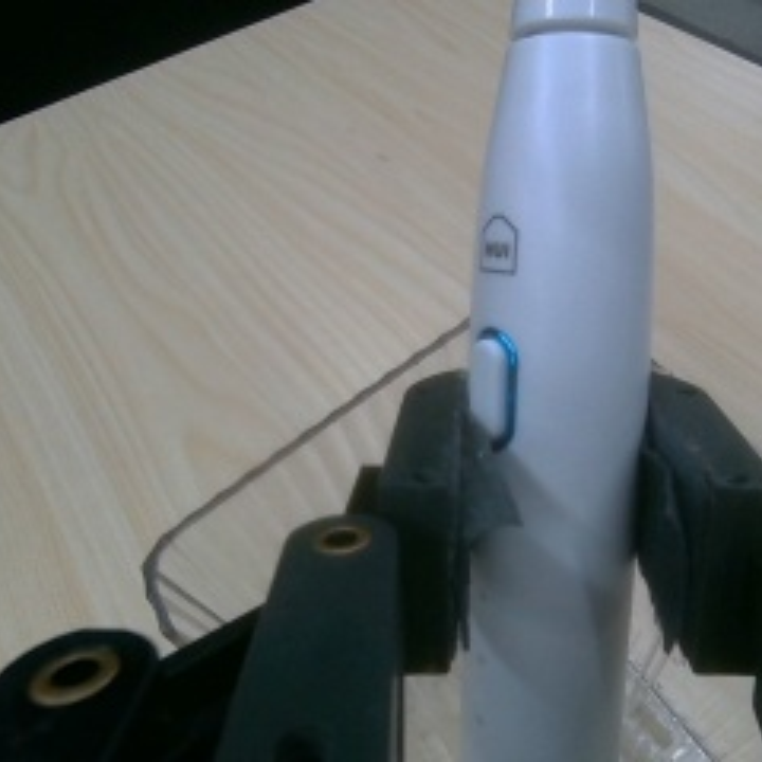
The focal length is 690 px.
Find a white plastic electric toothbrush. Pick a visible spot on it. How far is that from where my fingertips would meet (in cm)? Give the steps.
Where the fingertips would meet: pixel (539, 421), depth ≈ 11.2 cm
White plastic electric toothbrush: pixel (557, 385), depth ≈ 8.5 cm
Forward = object depth - fingertip depth = 8.5 - 11.2 = -2.7 cm
Right of the fingertips ≈ 0.0 cm
Down from the fingertips ≈ -0.6 cm
Distance = sqrt(forward^2 + right^2 + down^2) = sqrt((-2.7)^2 + 0.0^2 + (-0.6)^2) = 2.8 cm
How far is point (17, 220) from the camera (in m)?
0.343
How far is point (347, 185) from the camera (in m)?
0.341
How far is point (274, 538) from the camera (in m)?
0.231
